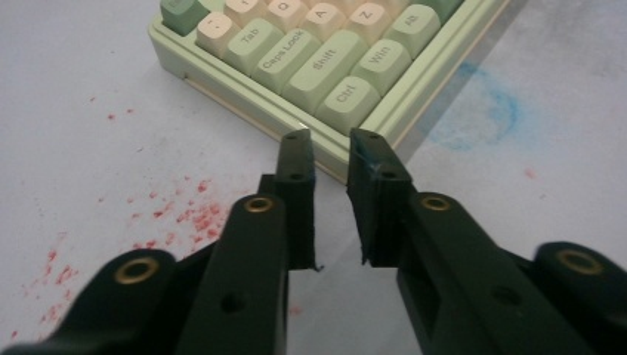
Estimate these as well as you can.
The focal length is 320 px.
Does the Ctrl key fit in 50mm of space side to side? Answer yes or no.
yes

what depth is the Ctrl key at
125mm

